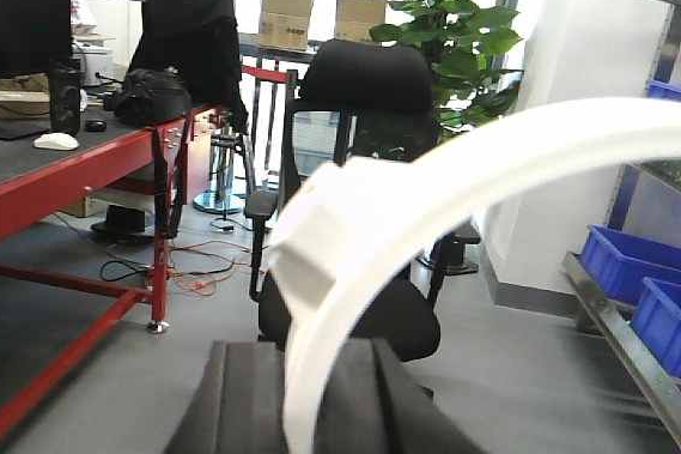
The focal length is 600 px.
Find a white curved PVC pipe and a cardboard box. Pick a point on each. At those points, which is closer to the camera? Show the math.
White curved PVC pipe: at (363, 216), depth ≈ 8.5 cm
Cardboard box: at (286, 4), depth ≈ 287.4 cm
Comparison: 8.5 < 287.4
Closer to the camera: white curved PVC pipe
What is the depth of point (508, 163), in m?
0.08
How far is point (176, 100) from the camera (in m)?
1.97
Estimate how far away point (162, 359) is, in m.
2.01
